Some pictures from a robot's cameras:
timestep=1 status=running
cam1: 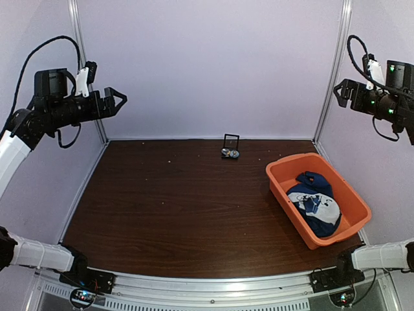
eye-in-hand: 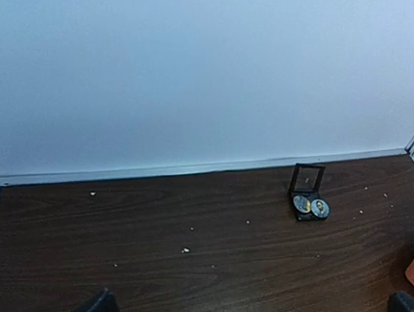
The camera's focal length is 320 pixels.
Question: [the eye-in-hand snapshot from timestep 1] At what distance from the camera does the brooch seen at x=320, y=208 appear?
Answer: Its depth is about 650 millimeters.

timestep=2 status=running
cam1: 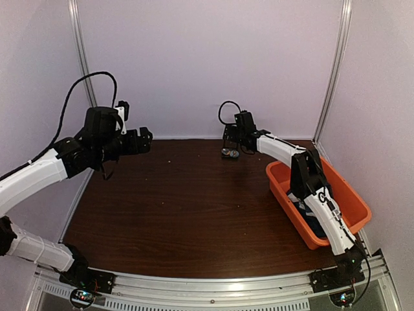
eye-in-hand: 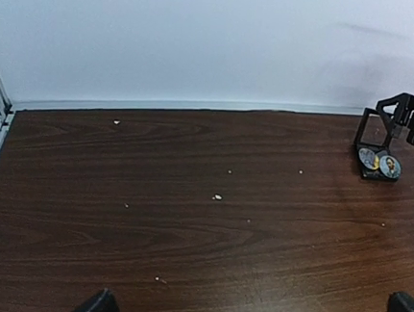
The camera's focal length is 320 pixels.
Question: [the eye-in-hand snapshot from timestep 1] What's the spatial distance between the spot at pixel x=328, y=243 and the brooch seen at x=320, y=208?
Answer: It's about 81 millimeters.

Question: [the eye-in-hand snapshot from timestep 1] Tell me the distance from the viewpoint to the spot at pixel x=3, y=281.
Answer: I'd say 449 millimeters.

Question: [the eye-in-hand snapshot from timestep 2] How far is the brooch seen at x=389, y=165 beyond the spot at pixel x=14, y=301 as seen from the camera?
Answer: It's 152 millimeters farther away.

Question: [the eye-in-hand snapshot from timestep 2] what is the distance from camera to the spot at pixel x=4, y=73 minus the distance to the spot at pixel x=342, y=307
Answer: 155 millimeters more distance.

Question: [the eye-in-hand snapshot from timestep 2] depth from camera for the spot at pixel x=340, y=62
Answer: I'd estimate 533 millimeters.

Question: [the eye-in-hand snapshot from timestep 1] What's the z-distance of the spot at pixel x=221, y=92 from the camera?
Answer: I'd say 604 millimeters.

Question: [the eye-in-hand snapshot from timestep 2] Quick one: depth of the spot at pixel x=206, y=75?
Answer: 549 millimeters.

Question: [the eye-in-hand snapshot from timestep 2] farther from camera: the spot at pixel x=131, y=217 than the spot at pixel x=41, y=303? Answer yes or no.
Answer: yes

